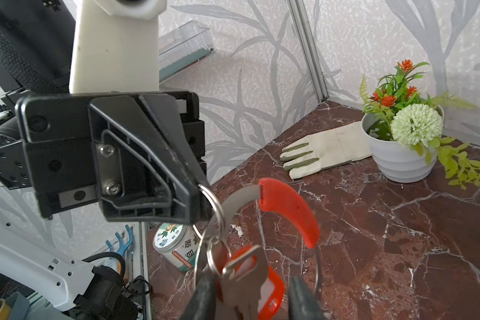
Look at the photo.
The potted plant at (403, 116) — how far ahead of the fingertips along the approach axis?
289 millimetres
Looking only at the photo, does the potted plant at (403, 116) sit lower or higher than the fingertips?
higher
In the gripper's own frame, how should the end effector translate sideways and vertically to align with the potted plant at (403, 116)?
241 millimetres right; 42 millimetres down
